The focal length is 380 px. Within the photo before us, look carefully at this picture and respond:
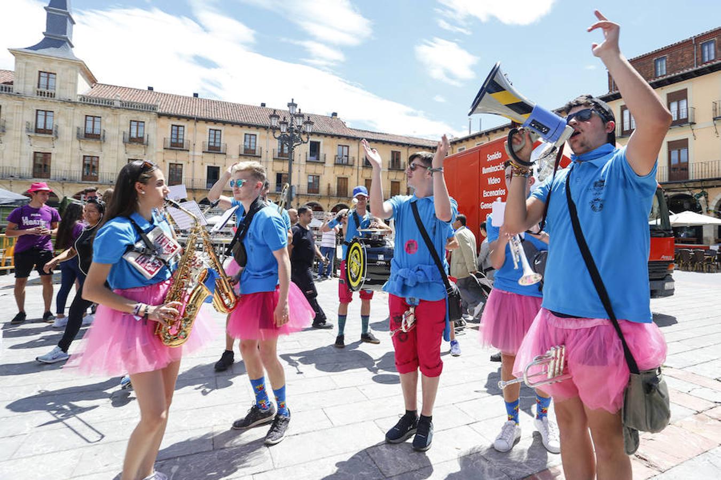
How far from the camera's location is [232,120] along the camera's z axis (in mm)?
35438

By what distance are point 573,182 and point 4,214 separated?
23.2 meters

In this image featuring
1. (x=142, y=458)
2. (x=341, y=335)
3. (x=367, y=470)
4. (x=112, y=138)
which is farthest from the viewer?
(x=112, y=138)

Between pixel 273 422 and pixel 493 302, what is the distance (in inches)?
78.3

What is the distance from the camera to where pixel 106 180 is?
103ft

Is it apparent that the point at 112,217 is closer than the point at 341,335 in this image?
Yes

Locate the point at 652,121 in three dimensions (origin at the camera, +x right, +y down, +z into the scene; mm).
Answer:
(1089, -441, 1405)

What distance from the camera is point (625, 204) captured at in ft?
5.26

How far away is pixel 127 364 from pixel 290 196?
10974mm

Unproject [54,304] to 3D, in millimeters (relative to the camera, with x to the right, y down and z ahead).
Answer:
(-5975, 1268, 7359)

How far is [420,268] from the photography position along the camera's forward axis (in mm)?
2863

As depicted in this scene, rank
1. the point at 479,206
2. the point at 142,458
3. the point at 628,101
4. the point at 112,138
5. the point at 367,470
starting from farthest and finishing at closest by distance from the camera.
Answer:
1. the point at 112,138
2. the point at 479,206
3. the point at 367,470
4. the point at 142,458
5. the point at 628,101

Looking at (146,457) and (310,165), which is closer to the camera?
(146,457)

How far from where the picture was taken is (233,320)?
2875 millimetres

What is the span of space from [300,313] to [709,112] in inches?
1185

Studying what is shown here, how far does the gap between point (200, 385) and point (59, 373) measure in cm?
161

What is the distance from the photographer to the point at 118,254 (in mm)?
2029

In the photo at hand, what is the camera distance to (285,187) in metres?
4.12

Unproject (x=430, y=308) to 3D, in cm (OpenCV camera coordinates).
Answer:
(52, 52, 283)

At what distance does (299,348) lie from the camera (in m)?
5.10

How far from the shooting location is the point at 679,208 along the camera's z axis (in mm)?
24812

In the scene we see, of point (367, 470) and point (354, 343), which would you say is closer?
point (367, 470)

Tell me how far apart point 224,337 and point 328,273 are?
23.6 ft
